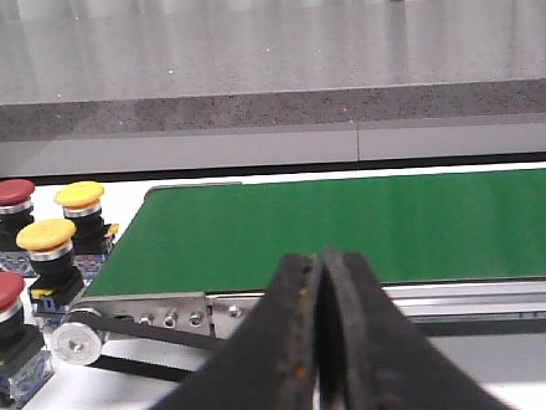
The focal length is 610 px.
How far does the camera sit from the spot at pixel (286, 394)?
7 centimetres
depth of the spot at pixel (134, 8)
121 centimetres
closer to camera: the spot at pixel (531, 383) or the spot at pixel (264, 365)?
the spot at pixel (264, 365)
